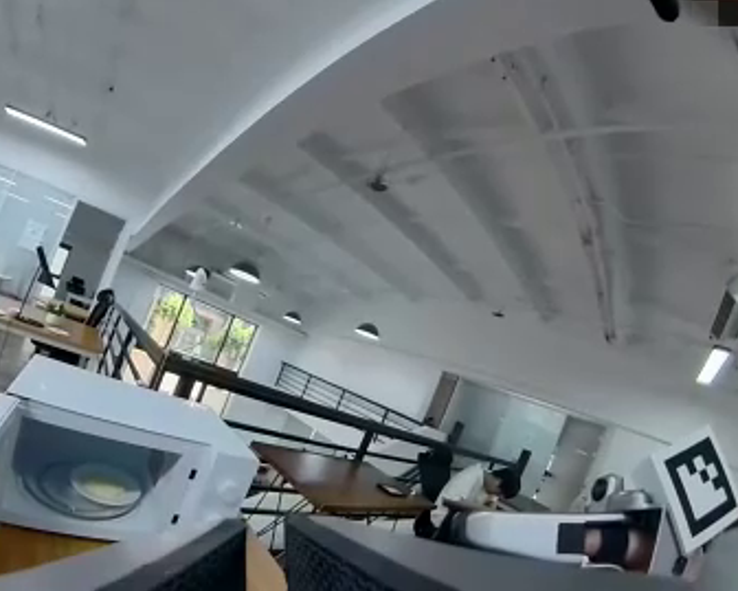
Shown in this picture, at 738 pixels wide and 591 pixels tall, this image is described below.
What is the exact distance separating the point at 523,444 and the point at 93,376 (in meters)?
6.539

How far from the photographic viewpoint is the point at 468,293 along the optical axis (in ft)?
19.861

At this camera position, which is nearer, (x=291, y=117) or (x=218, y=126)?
(x=291, y=117)

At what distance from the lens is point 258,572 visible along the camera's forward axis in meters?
0.525

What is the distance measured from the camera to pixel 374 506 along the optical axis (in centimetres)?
135.3

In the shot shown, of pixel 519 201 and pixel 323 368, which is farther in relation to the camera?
pixel 323 368

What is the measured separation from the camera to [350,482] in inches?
61.75

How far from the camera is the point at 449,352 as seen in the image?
20.004 feet

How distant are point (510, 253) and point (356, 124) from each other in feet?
8.446

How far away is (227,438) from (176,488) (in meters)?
0.144

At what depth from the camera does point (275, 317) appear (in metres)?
6.101

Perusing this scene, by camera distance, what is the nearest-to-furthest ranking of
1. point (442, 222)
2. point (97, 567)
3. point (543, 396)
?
1. point (97, 567)
2. point (442, 222)
3. point (543, 396)

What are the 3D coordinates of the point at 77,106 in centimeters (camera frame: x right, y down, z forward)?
(-350.9, -273.6, 304.1)

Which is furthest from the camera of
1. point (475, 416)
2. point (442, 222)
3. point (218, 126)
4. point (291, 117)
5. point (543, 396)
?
point (475, 416)

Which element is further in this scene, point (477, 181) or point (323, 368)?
point (323, 368)

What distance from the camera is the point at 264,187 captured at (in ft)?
14.549

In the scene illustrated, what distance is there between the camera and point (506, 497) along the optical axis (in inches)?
87.05

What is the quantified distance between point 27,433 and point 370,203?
425.6 cm

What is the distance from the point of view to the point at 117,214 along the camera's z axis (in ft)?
13.715

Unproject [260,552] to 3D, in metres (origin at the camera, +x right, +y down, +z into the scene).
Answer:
(-0.215, 0.596, 0.599)

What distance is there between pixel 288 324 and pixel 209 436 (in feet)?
19.062

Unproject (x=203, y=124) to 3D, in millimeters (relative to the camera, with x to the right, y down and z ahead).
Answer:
(-1760, -2069, 3368)

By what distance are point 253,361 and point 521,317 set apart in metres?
4.792
